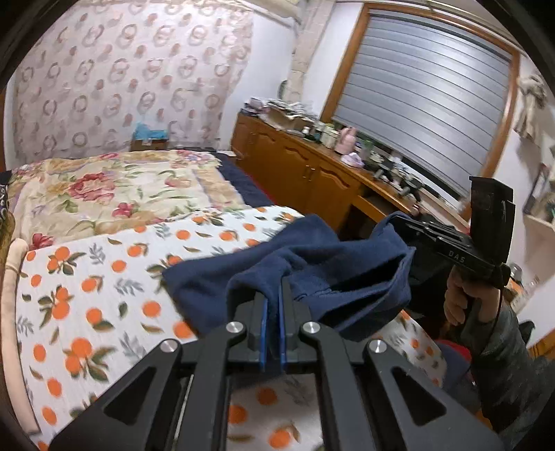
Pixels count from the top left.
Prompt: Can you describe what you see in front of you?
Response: I see a bedroom where black grippers are near a crumpled navy cloth on a patterned bed cover, with a hand holding a black device on the right and a cluttered wooden cabinet by a window behind.

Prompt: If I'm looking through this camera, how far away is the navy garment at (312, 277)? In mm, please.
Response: 138

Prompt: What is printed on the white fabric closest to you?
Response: It has a print of round orange fruits and dark leafy sprigs.

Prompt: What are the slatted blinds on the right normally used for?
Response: They are used to cover a window and control how much light comes in.

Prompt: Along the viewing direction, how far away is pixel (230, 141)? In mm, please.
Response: 2159

